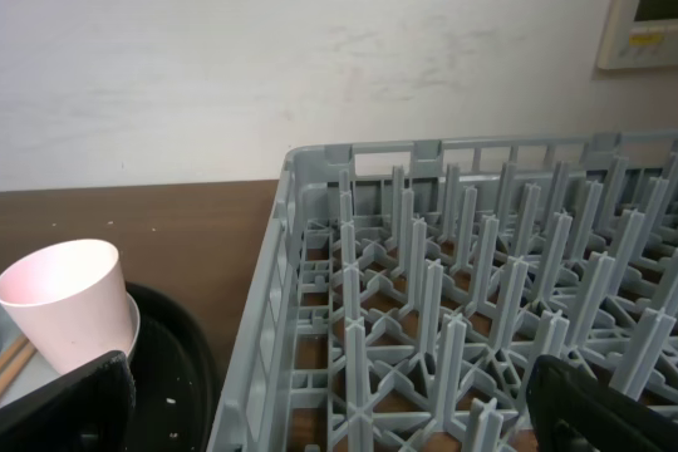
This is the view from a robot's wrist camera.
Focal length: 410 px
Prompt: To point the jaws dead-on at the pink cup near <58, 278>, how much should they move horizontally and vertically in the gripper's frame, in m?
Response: Shift 0.206 meters left and 0.095 meters down.

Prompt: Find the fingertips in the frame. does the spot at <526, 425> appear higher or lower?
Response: In the frame, the spot at <526, 425> appears lower than the fingertips.

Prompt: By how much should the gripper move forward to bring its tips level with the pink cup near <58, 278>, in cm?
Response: I'd say 19.3 centimeters.

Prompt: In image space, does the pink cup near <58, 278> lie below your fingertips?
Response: No.

